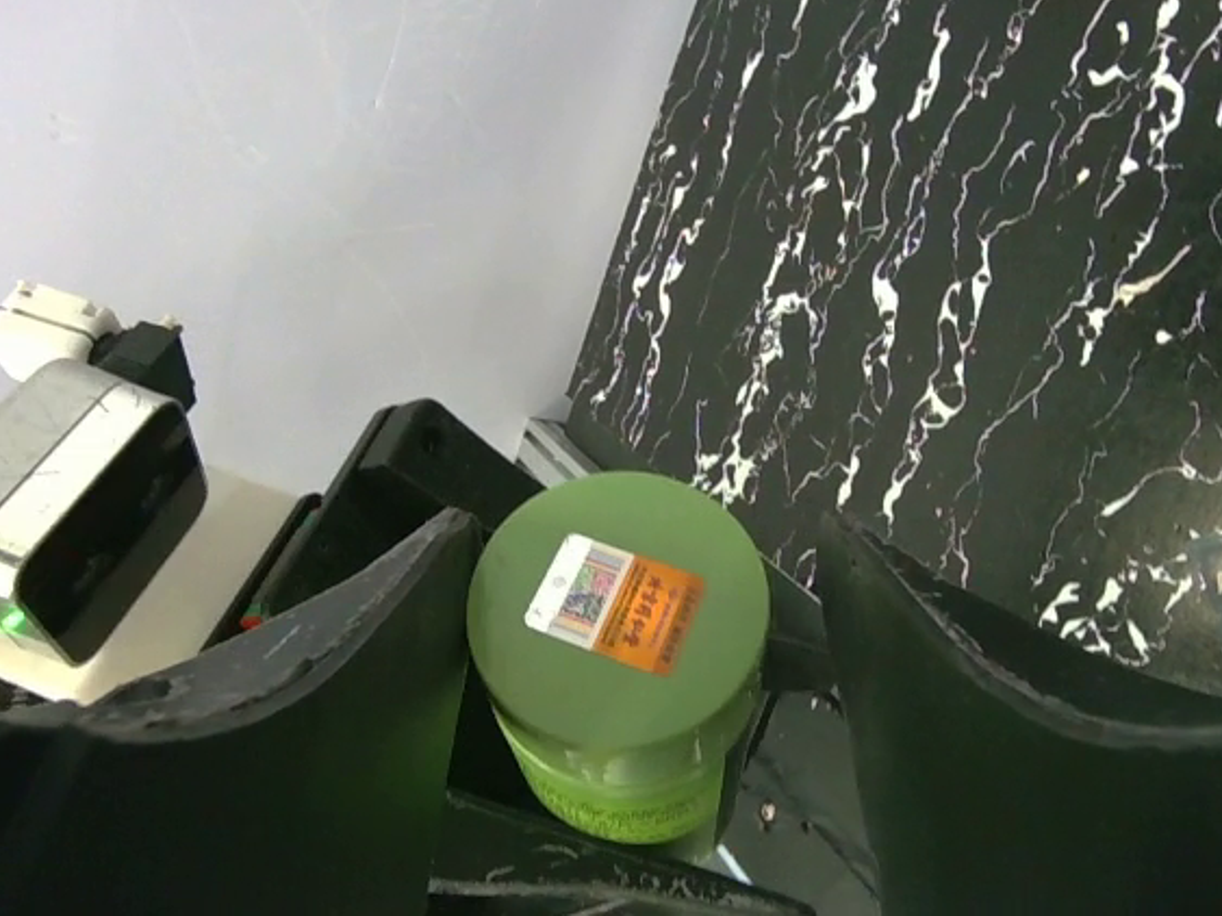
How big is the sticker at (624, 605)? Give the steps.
True size ≈ 2.5 cm
Endpoints: (545, 576), (687, 629)
Apparent size = √((687 − 545)² + (629 − 576)²) = 152 px
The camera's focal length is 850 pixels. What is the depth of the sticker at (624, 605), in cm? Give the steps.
Depth = focal length × true size ÷ apparent size = 850 × 2.5 ÷ 152 = 14.0 cm
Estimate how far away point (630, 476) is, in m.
0.149
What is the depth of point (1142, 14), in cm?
38.4
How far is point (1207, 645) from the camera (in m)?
0.321
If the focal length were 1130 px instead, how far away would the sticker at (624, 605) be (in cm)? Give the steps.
Depth = focal length × true size ÷ apparent size = 1130 × 2.5 ÷ 152 = 18.6 cm
